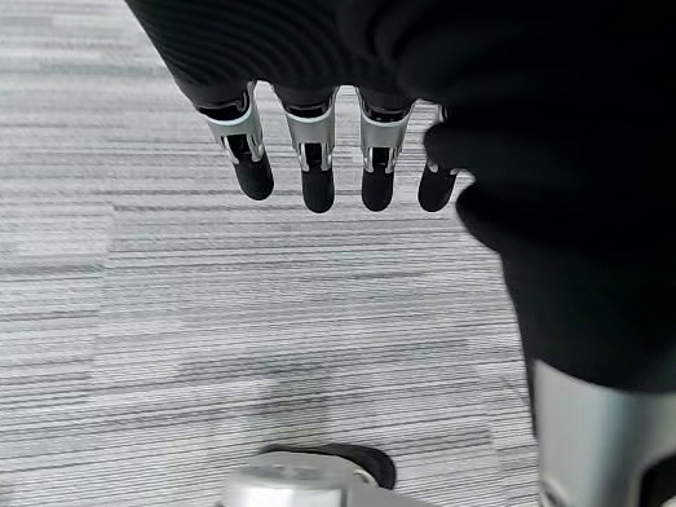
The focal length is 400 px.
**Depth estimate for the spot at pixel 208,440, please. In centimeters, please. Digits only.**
50.6

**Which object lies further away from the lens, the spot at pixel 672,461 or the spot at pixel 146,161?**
spot at pixel 146,161

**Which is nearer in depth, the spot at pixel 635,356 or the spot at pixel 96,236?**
spot at pixel 635,356

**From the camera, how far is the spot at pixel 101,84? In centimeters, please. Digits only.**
75.5

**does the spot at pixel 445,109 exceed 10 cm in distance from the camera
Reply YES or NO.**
NO.

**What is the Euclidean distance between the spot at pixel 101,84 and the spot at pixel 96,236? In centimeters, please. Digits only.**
31.3

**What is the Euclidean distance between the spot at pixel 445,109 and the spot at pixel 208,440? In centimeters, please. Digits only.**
54.3

